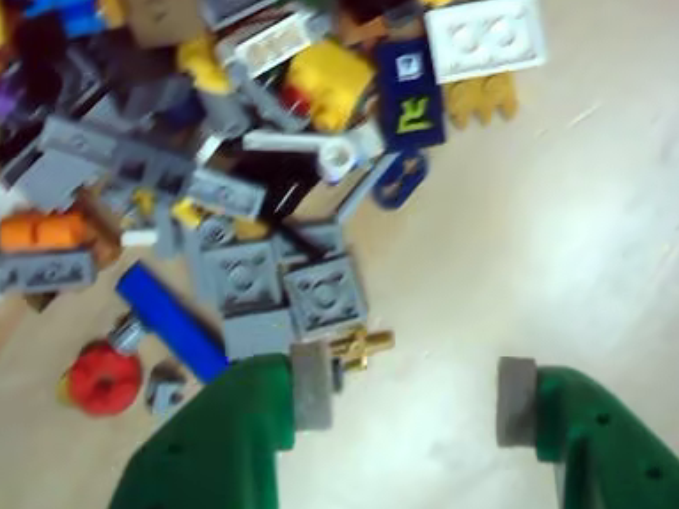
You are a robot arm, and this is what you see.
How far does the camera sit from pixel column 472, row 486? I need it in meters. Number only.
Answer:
0.148
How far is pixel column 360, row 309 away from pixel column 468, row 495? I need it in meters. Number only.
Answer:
0.054
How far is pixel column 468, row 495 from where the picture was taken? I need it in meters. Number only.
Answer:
0.148
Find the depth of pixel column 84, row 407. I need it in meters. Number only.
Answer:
0.139
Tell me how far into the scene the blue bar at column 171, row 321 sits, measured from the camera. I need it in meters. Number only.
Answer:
0.136
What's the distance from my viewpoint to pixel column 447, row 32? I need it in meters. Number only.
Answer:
0.122
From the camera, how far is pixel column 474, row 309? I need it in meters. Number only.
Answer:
0.141
